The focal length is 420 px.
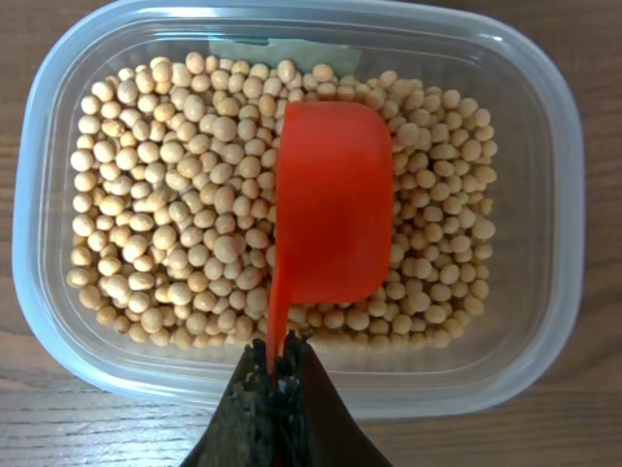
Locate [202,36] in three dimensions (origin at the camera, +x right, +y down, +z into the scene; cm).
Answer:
(-3.3, -6.1, 12.6)

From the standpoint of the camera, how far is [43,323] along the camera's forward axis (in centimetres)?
10.9

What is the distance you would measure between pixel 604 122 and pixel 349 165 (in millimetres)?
170

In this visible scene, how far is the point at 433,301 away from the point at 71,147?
12.7cm

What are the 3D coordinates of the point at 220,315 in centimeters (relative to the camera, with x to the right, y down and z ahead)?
(-2.8, 2.6, 12.9)

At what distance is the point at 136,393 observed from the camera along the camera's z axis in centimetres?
11.7

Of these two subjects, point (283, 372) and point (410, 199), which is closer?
point (283, 372)

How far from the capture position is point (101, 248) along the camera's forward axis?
124mm

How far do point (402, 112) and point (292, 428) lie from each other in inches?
4.35

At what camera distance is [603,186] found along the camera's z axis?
0.707 ft

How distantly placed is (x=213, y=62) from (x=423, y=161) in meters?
0.08

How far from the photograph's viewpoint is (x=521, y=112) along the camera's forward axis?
13.6 cm

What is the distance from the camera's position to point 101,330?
0.12 metres

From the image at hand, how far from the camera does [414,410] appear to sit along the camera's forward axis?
0.12 metres

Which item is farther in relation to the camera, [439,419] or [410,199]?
[439,419]

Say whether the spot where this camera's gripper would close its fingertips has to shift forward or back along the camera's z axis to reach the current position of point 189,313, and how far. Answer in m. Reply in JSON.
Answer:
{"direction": "forward", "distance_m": 0.034}

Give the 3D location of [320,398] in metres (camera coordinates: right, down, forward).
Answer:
(0.001, 0.027, 0.069)

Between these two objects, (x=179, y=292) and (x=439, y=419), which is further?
(x=439, y=419)

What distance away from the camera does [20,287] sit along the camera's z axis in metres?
0.11

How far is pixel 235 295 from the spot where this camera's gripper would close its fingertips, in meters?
0.04

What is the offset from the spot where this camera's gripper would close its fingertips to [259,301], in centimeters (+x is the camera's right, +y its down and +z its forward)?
(-0.6, -1.3, 3.7)

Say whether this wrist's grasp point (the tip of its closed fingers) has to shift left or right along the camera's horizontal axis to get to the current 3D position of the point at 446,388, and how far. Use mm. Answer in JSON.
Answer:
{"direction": "right", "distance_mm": 49}

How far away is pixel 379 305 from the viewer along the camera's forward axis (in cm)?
14.0

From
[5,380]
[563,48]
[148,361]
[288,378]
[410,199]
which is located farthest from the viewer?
[563,48]

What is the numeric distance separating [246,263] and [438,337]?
0.07 metres

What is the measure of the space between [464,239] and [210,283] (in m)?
0.09

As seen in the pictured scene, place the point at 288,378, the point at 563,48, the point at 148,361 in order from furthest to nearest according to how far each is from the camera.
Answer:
1. the point at 563,48
2. the point at 148,361
3. the point at 288,378
